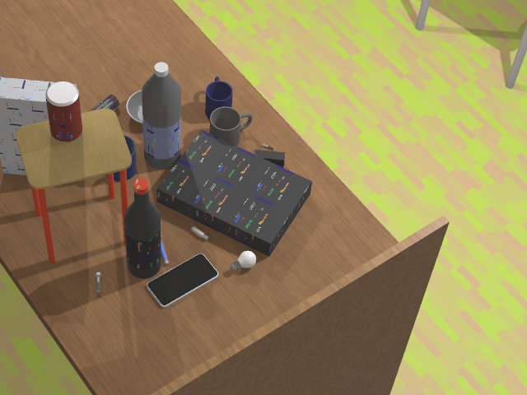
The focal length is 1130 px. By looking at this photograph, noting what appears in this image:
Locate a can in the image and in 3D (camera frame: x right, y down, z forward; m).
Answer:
(64, 111), at (-0.397, -0.172, 2.266)

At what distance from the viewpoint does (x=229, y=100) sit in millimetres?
2747

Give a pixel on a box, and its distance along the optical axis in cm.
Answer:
(234, 192), 260.7 cm

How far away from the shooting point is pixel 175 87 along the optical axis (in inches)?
99.04

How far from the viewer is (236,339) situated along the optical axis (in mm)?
2441

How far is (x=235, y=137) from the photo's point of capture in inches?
106.96

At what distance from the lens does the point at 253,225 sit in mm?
2556

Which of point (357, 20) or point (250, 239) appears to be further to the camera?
point (357, 20)

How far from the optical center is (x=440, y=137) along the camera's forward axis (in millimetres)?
3654

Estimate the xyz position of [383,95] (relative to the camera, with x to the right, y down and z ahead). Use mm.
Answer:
(396, -339, 3747)

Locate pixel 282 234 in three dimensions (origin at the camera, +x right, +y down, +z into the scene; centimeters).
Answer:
(4.2, 8.6, 259.3)

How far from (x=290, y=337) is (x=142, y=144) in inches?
27.01

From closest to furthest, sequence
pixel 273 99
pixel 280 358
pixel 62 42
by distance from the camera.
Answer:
pixel 280 358 → pixel 62 42 → pixel 273 99

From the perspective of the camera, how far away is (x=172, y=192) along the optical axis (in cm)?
259.4

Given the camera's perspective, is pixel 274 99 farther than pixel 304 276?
Yes

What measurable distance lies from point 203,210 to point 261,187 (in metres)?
0.149

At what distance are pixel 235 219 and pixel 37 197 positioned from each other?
1.466 feet

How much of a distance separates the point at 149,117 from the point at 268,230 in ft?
1.218

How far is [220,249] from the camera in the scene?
2.574 metres
